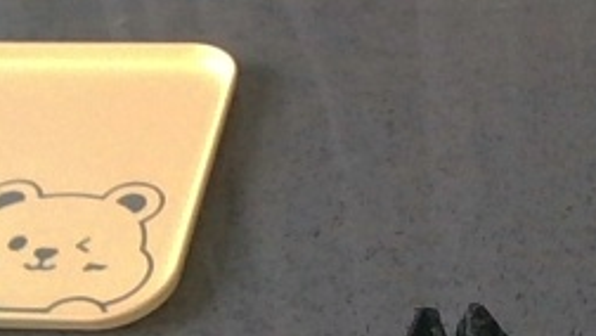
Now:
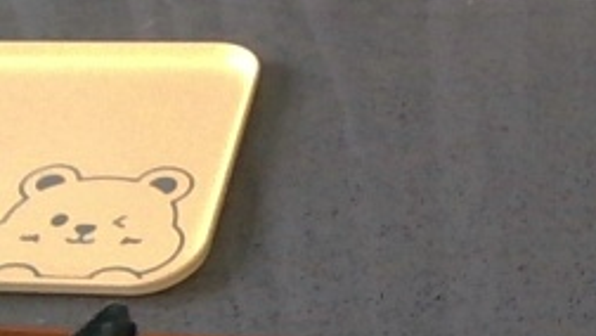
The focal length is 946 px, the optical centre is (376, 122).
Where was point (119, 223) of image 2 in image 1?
[82, 247]
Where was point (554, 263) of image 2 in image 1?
[554, 291]
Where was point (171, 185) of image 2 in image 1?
[140, 203]
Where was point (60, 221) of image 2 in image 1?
[18, 244]
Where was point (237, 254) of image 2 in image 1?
[211, 281]
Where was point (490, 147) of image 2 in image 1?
[484, 159]
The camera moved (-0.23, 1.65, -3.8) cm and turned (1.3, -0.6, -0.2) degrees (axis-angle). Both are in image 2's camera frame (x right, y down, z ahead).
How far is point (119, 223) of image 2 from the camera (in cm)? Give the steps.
Same point in image 1: (82, 247)
Lens distortion: small
Without the rotation = (82, 247) rotated by (-1.3, 0.6, 0.2) degrees = (91, 267)
Disparity in y = 267 - 223 = 44 px
Pixels from centre = 267 - 122 = 145 px
Depth = (focal length × move down - pixels from centre × move ahead) / disparity = (946 × 1.65 - 145 × (-3.8)) / 44 = (1560.9 - (-551)) / 44 = 2111.9 / 44 = 48.0 cm
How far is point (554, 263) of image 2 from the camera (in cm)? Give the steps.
Same point in image 1: (554, 291)
Lens distortion: small
Without the rotation = (554, 291) rotated by (-1.3, 0.6, 0.2) degrees = (564, 314)
Disparity in y = 314 - 263 = 51 px
Pixels from centre = 314 - 122 = 192 px
Depth = (focal length × move down - pixels from centre × move ahead) / disparity = (946 × 1.65 - 192 × (-3.8)) / 51 = (1560.9 - (-729.6)) / 51 = 2290.5 / 51 = 44.9 cm
